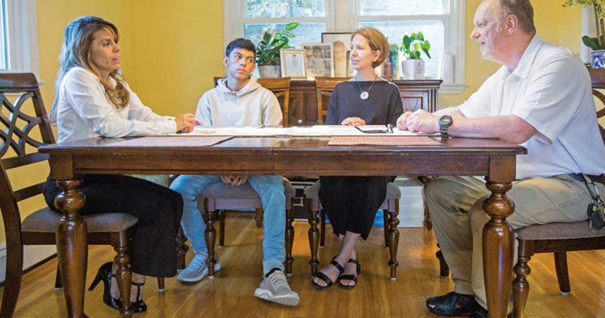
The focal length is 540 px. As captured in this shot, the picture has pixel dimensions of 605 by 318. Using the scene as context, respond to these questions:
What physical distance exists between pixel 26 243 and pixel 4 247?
2.52ft

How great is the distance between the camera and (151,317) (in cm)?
209

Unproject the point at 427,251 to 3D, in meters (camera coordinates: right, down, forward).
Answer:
(0.69, 0.51, 2.95)

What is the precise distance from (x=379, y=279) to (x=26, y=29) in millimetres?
2211

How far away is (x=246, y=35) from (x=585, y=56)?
8.07ft

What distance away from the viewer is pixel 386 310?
84.0 inches

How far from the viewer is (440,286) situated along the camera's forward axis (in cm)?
239

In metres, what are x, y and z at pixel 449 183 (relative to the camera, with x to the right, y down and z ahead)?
(0.56, 0.09, 2.04)

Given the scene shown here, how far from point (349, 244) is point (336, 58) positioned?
1.87 m

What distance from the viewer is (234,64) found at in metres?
2.77

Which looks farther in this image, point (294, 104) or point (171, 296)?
point (294, 104)

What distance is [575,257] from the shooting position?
9.15 ft

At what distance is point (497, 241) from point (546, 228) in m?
0.22

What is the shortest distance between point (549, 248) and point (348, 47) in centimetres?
261

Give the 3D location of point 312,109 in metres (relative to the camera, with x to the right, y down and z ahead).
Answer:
(0.07, -0.35, 3.79)

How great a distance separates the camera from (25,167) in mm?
2784

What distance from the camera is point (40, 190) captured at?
7.09 ft

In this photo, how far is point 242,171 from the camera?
1659mm

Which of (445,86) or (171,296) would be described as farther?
(445,86)

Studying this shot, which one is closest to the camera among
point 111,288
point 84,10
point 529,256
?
point 529,256

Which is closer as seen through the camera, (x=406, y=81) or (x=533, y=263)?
(x=533, y=263)

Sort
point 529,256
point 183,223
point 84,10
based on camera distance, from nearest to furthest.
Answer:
point 529,256, point 183,223, point 84,10

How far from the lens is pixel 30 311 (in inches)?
84.8
